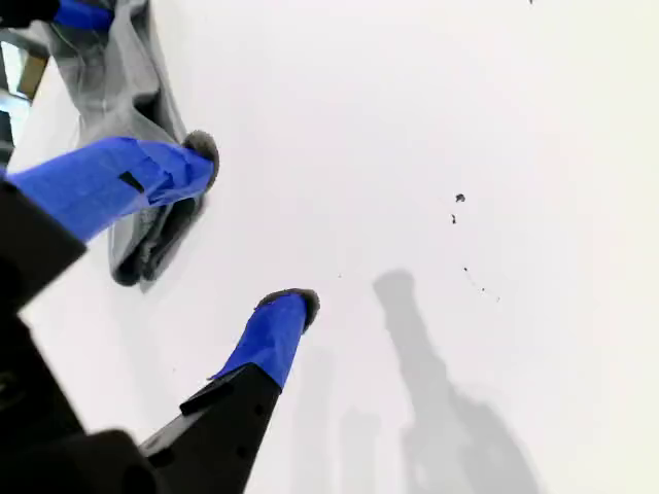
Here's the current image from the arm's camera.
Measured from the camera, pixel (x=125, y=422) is 31 cm away.
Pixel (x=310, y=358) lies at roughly 21 cm from the camera.
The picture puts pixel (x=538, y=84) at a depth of 17 cm.
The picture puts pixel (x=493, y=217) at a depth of 17 cm.
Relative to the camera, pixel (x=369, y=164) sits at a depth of 22 cm.
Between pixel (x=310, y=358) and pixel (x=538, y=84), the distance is 15 cm.
